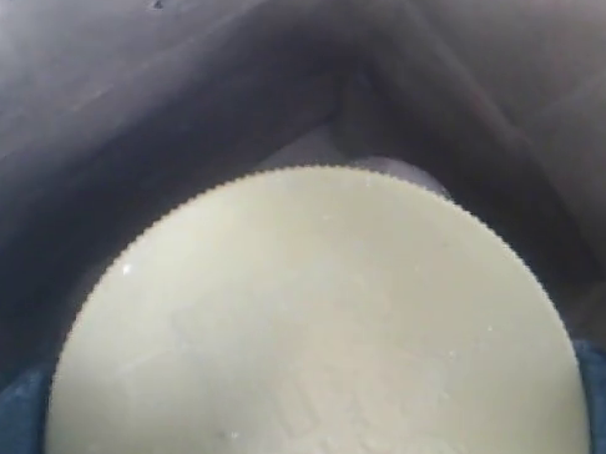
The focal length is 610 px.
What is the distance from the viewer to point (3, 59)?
0.133 meters

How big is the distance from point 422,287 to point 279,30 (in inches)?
4.80

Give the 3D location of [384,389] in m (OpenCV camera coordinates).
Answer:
(0.014, 0.027, 0.102)

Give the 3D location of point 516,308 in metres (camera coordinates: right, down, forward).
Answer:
(0.037, 0.014, 0.106)

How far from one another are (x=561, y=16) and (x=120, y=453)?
0.519 feet

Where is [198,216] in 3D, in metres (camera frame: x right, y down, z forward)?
(-0.018, -0.002, 0.106)

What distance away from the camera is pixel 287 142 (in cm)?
30.9

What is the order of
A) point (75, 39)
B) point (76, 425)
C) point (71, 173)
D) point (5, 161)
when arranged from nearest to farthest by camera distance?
point (76, 425)
point (75, 39)
point (5, 161)
point (71, 173)

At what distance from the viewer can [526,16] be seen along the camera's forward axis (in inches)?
7.21

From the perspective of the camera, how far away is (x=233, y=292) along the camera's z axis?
10.4 centimetres

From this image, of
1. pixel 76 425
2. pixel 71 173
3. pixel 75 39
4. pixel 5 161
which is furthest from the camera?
pixel 71 173

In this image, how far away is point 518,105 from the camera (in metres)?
0.211

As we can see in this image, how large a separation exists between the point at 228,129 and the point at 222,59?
0.179 feet

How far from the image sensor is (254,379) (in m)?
0.101

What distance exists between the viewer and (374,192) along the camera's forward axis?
0.109 metres

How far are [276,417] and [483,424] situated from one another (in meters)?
0.034

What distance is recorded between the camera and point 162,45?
166mm

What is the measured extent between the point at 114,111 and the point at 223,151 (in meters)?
0.085

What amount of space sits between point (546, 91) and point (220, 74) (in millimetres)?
105

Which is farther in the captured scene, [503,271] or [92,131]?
[92,131]

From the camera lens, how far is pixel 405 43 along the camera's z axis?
0.237m

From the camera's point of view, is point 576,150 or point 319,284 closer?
point 319,284

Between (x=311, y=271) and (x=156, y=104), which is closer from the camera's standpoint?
(x=311, y=271)
